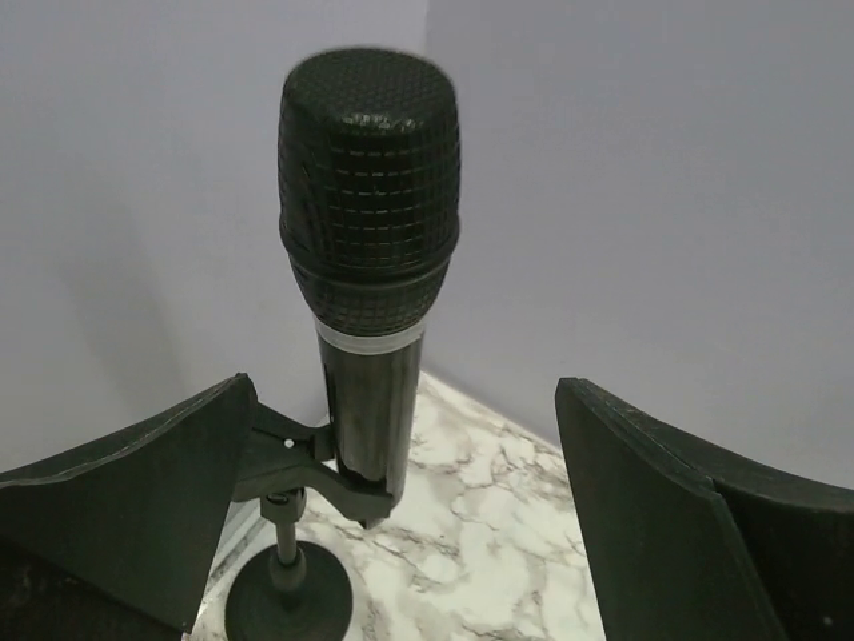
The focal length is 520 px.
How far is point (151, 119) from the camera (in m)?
0.225
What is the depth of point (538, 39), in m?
0.358
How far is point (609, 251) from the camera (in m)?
0.432
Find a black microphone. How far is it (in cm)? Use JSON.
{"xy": [368, 127], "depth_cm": 9.5}
